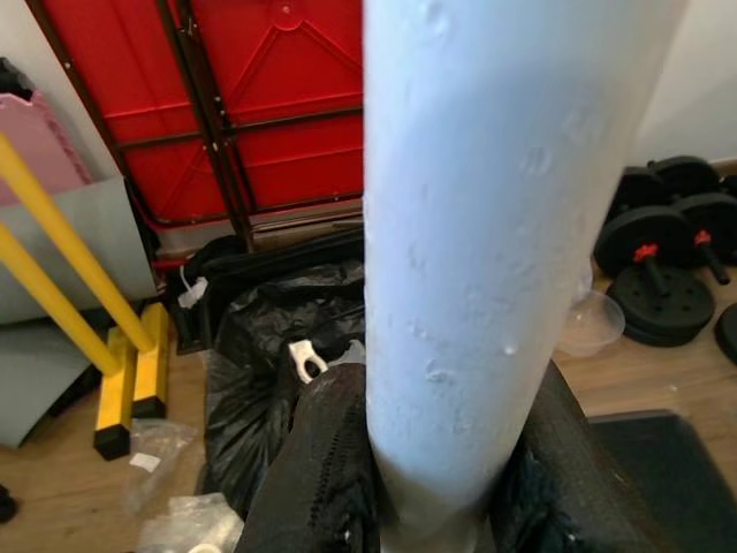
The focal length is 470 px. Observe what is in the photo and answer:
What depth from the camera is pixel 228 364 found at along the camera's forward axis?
0.75m

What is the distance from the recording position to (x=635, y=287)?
987mm

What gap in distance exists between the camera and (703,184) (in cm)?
108.2

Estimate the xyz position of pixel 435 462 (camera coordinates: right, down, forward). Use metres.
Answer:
(0.010, 0.027, 0.064)

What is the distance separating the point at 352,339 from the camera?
834mm

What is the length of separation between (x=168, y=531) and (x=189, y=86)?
765mm

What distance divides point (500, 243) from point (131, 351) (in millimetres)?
1139

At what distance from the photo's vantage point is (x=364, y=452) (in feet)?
0.22

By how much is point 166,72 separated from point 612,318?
1.02 m

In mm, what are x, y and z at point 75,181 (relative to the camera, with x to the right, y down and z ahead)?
(-624, -188, 997)

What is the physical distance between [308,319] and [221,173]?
36.3cm

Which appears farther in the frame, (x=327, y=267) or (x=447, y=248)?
(x=327, y=267)

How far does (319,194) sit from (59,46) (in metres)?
0.55

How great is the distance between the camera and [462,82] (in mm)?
52

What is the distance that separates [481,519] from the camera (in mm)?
77

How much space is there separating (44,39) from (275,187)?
1.625 feet

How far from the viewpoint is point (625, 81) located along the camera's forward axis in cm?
5.3

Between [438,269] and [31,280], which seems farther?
[31,280]

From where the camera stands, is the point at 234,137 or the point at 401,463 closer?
the point at 401,463

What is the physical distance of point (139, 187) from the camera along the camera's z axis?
40.24 inches

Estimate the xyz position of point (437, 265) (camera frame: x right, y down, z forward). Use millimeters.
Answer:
(10, -1, 67)
